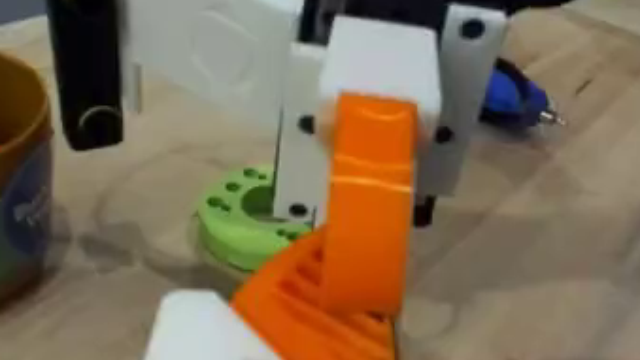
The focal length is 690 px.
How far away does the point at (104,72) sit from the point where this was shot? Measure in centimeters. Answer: 30.2
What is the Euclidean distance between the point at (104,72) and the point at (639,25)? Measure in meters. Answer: 0.698
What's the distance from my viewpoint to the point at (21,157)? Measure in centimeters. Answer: 32.6
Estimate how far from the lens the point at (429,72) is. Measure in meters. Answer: 0.184
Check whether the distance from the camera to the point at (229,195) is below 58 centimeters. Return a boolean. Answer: True
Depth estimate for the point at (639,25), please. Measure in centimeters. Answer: 80.3
